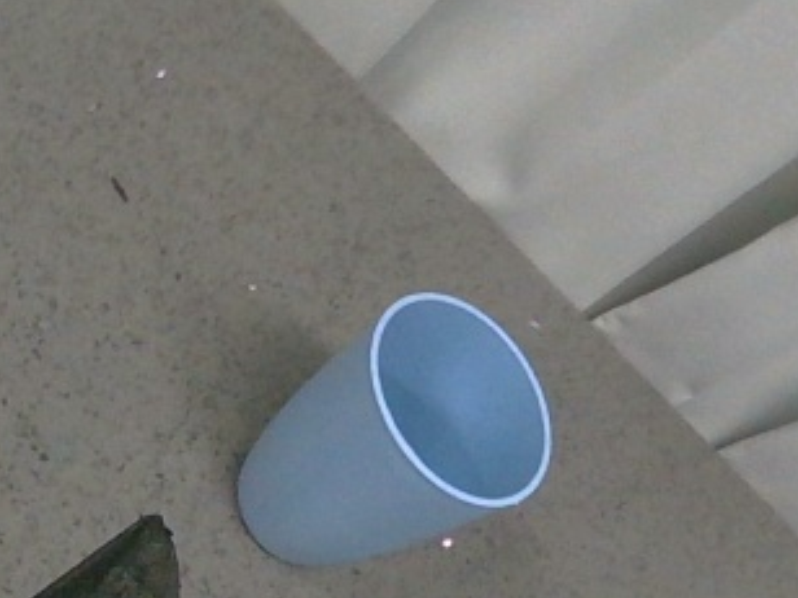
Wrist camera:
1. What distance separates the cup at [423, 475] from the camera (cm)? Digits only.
31.2
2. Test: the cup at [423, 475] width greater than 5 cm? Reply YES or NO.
YES
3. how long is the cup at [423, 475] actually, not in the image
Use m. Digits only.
0.115
